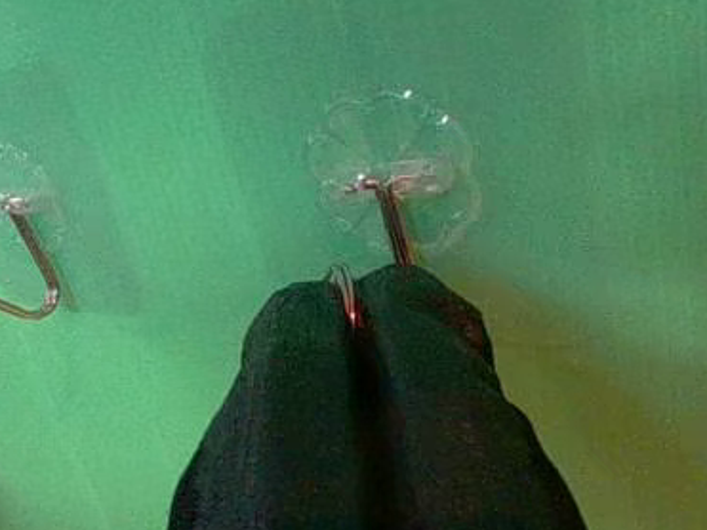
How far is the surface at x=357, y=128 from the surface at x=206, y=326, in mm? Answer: Roughly 58mm.
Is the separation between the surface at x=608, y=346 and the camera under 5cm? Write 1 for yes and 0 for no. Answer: 0
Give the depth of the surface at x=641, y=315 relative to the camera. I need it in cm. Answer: Roughly 10.4cm.
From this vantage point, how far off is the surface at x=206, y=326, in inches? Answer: Roughly 5.8in.
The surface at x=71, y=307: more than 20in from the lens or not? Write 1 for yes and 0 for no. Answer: 0
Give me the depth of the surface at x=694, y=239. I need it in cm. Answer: Roughly 9.5cm.
